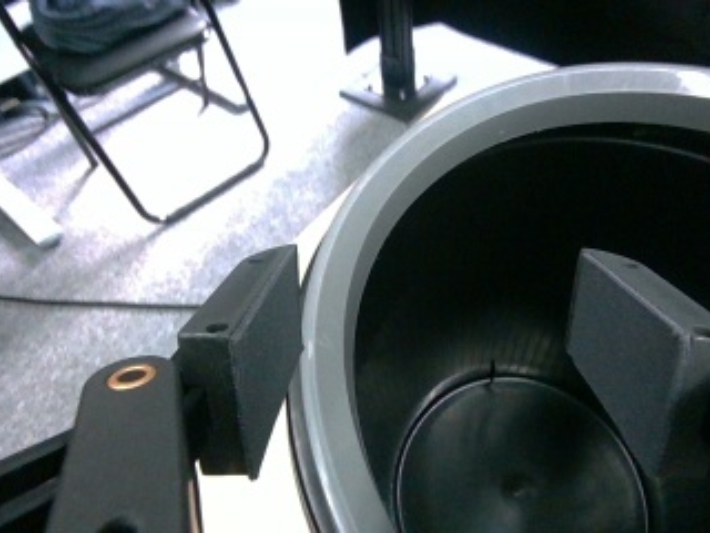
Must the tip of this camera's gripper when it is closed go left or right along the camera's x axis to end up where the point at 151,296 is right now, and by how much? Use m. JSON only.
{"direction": "left", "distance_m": 0.528}

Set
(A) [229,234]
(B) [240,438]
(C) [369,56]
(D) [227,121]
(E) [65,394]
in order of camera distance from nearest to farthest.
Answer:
(B) [240,438] → (E) [65,394] → (A) [229,234] → (D) [227,121] → (C) [369,56]

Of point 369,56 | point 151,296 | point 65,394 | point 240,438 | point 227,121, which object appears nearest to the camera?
point 240,438

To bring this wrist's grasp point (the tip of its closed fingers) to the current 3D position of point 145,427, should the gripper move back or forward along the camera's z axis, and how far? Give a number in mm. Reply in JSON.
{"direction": "back", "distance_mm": 53}

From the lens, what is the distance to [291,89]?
1.724 meters

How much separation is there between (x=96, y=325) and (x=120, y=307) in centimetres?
6.7

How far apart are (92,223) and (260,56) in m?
0.897

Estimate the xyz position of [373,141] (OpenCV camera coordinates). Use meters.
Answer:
(0.062, -0.392, 1.510)

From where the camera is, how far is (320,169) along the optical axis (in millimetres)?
1461

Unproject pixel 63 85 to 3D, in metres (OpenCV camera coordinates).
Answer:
(-0.659, -0.411, 1.142)

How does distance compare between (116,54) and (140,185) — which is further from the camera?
(140,185)

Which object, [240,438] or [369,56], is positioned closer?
[240,438]

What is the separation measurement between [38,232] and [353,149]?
91.6cm

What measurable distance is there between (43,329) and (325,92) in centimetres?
110.6

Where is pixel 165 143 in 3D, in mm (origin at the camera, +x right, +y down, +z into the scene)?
(-613, -401, 1618)

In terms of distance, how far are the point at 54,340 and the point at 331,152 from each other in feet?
2.918

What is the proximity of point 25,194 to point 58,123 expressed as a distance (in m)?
0.340

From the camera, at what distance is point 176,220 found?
4.615ft

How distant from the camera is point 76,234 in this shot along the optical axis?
142.3 cm

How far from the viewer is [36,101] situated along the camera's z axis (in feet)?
6.057

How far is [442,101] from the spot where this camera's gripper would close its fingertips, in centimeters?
158.3

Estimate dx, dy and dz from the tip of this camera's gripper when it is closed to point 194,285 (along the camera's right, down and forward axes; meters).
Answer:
(-0.425, 0.041, 1.151)

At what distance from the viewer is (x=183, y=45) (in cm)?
121.6

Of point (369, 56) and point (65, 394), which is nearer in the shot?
point (65, 394)

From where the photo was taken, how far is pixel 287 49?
1.878 m

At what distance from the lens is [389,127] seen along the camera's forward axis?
5.050 ft

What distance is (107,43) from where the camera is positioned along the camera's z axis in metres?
1.157
